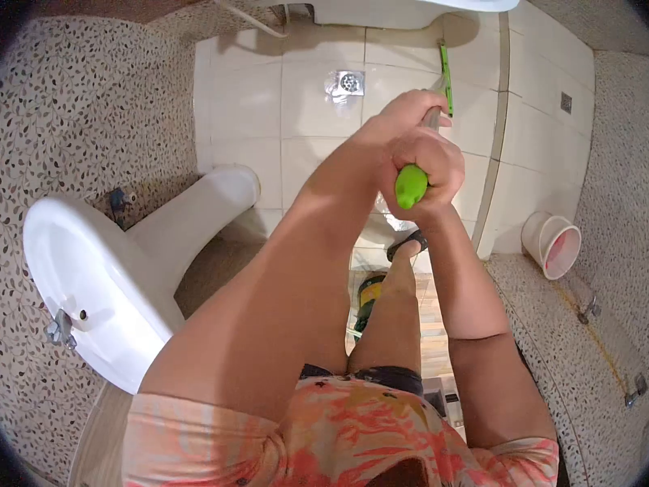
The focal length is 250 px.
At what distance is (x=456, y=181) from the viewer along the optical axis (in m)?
0.18

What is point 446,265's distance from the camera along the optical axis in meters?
0.25

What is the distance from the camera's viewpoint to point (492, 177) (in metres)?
0.83

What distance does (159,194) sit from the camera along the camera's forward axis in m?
0.73

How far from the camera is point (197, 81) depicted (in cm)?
77.1

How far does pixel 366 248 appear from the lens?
3.562ft

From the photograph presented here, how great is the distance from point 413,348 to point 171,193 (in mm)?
952

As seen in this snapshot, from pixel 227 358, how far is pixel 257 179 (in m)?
0.92

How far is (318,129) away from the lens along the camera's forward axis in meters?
0.87

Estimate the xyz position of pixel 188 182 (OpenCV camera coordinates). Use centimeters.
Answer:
(-56.5, -25.5, 90.3)

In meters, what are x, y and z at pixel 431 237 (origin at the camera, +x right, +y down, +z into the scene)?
(0.114, -0.006, 0.248)

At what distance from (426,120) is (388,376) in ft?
1.57

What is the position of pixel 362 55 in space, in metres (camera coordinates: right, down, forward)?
(0.130, -0.683, 0.706)

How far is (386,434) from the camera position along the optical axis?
0.15m

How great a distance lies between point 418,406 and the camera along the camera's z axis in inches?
8.40
